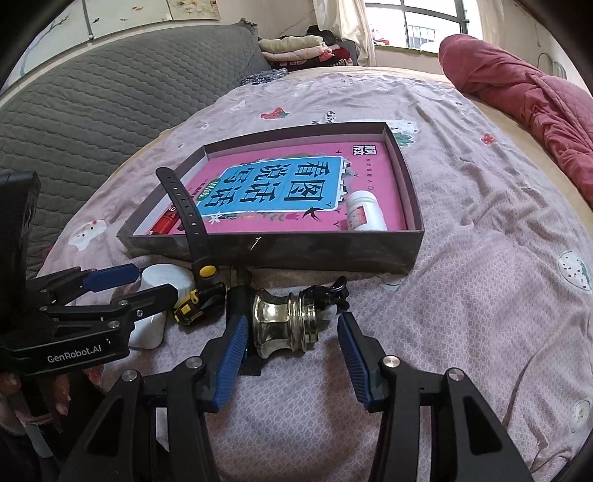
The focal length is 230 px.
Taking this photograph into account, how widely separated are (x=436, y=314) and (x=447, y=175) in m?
0.192

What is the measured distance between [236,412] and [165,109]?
41.01 inches

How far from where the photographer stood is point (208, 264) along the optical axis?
0.152 meters

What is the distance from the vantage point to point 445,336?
109 mm

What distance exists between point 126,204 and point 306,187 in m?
0.326

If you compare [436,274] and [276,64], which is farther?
[276,64]

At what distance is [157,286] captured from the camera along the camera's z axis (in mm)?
156

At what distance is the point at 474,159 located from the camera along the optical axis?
212 millimetres

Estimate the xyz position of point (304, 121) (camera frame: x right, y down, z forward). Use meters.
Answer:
(0.021, -0.285, 0.407)

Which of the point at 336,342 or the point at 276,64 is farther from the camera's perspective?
the point at 276,64

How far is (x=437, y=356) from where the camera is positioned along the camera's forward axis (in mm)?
104

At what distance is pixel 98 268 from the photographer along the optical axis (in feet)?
0.700

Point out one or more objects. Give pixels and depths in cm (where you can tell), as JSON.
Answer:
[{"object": "shallow brown box", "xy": [297, 254], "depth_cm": 15.6}, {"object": "small white bottle", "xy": [365, 215], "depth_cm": 14.2}, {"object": "yellow-and-black watch", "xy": [196, 237], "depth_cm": 14.9}, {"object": "black hair clip", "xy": [330, 293], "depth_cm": 13.6}, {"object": "pink patterned sheet", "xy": [482, 260], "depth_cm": 13.0}, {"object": "clear glass knob", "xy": [285, 323]}]

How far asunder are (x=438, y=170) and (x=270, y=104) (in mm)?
516

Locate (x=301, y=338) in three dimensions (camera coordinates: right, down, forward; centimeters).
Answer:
(0.4, 4.4, 12.1)

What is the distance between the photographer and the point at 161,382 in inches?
2.57

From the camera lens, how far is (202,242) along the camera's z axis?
0.151 m
